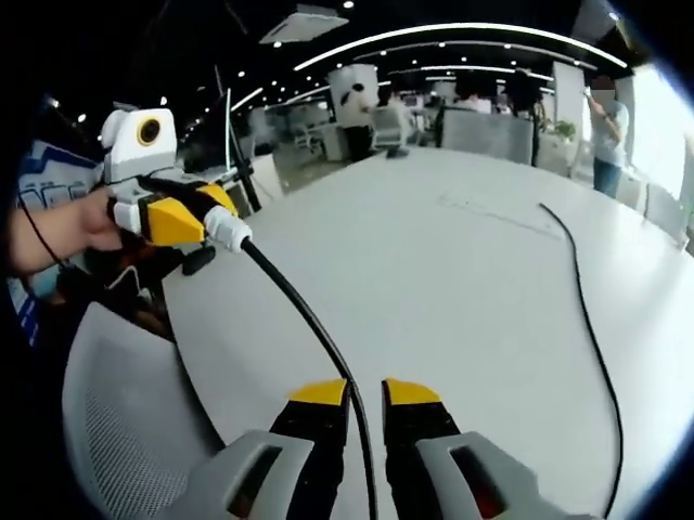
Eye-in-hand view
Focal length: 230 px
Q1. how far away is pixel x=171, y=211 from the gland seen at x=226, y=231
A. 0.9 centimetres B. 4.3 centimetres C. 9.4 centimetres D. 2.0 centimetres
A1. B

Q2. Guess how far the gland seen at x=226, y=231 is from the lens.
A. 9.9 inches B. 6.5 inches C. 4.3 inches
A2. C

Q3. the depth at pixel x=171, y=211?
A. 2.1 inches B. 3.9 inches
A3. B

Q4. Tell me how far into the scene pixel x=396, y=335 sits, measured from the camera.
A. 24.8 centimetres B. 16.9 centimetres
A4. A

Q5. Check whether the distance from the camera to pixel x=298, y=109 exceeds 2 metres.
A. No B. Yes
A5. B

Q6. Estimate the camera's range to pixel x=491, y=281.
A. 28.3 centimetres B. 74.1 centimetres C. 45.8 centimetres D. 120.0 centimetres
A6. A

